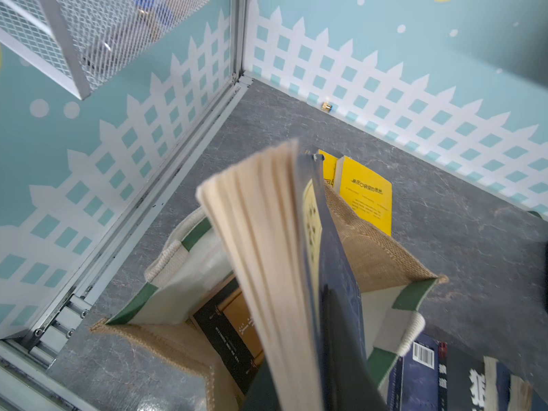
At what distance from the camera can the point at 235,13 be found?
0.522 m

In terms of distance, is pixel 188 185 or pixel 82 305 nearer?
pixel 82 305

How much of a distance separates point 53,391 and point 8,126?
0.302 meters

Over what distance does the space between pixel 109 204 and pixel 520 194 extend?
33.26 inches

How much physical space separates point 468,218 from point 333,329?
0.662 metres

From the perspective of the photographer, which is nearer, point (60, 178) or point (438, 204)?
point (60, 178)

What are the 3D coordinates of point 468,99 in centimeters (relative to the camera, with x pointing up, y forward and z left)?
(19.8, 48.6, -38.1)

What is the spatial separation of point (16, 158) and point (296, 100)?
555 mm

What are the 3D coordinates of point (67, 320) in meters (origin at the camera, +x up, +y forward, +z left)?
(-0.153, 0.303, 0.292)

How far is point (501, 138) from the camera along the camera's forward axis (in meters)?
0.511

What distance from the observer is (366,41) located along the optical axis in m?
0.482

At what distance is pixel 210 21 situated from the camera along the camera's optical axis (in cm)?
44.8

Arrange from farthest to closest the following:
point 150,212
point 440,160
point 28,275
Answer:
point 440,160 → point 150,212 → point 28,275

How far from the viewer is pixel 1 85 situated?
192 mm

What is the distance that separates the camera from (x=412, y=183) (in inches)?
23.01

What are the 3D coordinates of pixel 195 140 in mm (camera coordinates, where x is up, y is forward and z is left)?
(145, 530, 189)

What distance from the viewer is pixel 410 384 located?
35.3 centimetres

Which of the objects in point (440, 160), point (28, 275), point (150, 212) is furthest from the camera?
point (440, 160)

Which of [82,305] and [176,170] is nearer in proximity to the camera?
[82,305]

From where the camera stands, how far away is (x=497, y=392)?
376 mm

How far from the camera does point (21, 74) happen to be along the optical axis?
7.95 inches

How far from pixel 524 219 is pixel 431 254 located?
0.968 feet

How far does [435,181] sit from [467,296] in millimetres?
252
